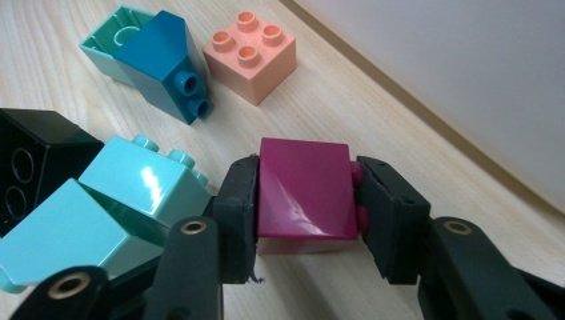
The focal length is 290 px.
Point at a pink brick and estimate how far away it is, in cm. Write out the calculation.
Pixel: (249, 52)
Edge pixels: (223, 83), (279, 26)
Span in the image = sqrt((279 - 223)^2 + (83 - 26)^2) = 80 px
Physical span ≈ 3.7 cm
Depth = focal length * physical span / span in the image = 290 * 3.7 / 80 = 13.4 cm
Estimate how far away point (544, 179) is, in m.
0.092
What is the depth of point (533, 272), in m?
0.100
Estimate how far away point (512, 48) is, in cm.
7.6
